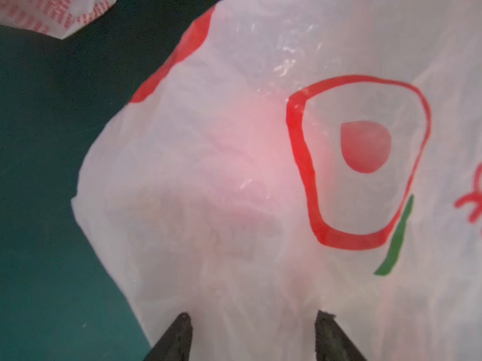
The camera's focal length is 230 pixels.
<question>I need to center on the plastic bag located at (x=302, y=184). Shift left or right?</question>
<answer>Right.</answer>
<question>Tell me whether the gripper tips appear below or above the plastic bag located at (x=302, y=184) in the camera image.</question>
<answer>Below.</answer>
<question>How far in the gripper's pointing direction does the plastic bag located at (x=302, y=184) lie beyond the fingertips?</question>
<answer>Roughly 10.0 centimetres.</answer>
